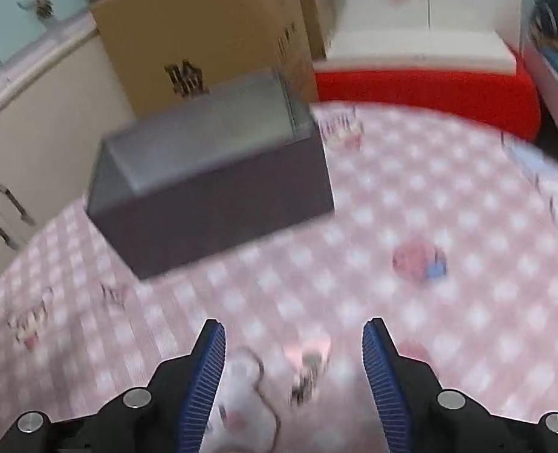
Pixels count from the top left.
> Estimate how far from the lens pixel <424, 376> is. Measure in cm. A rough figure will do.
about 8 cm
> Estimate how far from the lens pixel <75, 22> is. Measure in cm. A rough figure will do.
about 84 cm
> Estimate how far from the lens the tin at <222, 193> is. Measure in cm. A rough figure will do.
about 21 cm
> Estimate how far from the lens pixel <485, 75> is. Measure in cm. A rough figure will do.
about 98 cm
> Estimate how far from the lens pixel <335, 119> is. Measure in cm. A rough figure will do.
about 32 cm
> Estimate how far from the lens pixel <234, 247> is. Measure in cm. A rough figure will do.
about 24 cm
